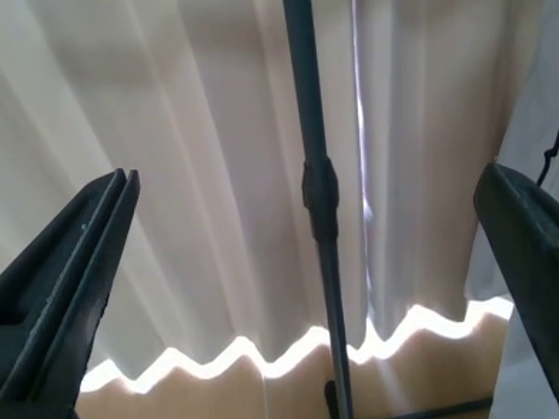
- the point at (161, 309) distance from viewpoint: 40.0 inches.
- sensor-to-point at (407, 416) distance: 41.1 inches.
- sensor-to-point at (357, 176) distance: 31.1 inches.
